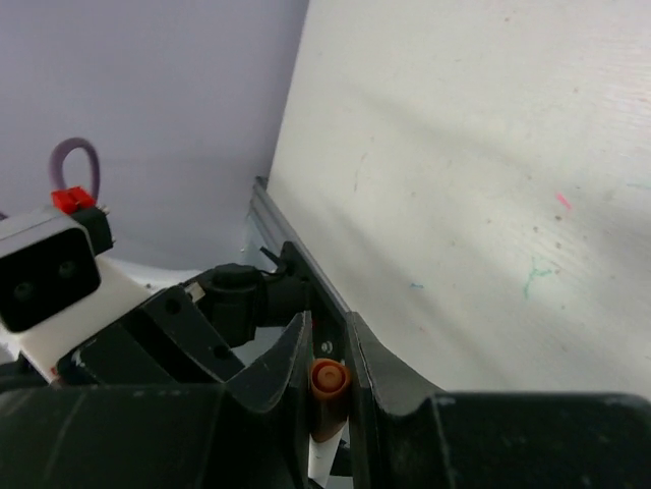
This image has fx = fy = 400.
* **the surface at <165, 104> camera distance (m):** 0.59
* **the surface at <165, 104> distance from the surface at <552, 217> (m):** 0.56
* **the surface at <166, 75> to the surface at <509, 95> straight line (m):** 0.49
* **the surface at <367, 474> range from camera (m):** 0.07
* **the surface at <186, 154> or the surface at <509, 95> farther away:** surface at <186, 154>
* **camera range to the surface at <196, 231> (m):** 0.72
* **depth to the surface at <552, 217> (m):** 0.24
